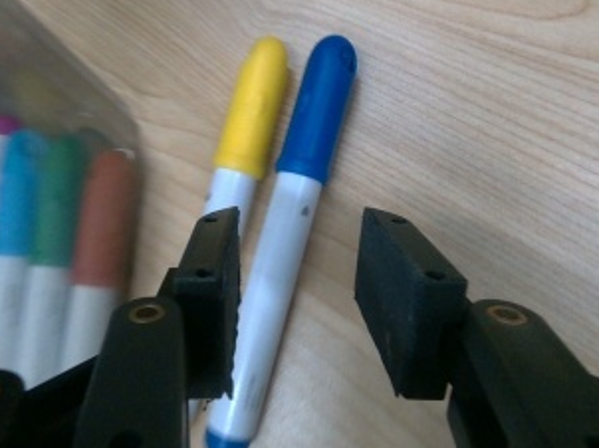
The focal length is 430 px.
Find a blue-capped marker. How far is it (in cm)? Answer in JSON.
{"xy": [302, 165], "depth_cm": 13.1}
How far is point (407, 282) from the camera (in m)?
0.076
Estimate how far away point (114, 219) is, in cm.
14.6
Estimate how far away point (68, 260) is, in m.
0.147
